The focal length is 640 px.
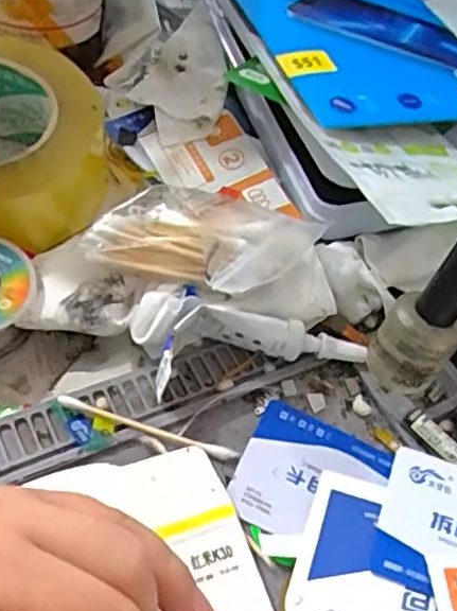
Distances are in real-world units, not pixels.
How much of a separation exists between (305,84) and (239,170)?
0.178ft

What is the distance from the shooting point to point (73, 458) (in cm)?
24.9

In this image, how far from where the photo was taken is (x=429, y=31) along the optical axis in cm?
37.1

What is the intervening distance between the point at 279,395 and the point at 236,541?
7.0 cm

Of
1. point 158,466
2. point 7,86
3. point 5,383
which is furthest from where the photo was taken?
point 7,86

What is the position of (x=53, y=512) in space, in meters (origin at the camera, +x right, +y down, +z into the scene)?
(-0.049, 0.059, 0.178)

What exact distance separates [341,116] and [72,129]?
0.407 ft

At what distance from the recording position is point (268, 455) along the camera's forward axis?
258 millimetres

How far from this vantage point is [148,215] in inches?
11.13

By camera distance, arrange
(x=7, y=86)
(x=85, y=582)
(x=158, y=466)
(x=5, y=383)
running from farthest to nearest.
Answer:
(x=7, y=86) > (x=5, y=383) > (x=158, y=466) > (x=85, y=582)

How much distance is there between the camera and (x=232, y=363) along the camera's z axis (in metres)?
0.286

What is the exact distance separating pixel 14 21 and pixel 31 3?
0.049ft

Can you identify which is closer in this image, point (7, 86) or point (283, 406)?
point (283, 406)

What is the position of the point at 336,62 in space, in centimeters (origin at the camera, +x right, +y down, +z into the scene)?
(5.4, -12.0, 33.2)

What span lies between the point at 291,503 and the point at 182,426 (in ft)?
0.178

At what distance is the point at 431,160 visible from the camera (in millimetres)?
299

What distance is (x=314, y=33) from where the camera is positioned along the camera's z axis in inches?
13.79

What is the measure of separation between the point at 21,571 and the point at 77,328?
0.430 ft

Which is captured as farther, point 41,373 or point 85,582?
point 41,373

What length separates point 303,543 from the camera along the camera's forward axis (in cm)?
23.7

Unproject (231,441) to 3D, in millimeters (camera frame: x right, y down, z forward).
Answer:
(1, 57, 263)

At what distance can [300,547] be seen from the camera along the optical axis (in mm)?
236

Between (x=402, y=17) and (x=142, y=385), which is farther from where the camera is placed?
(x=402, y=17)
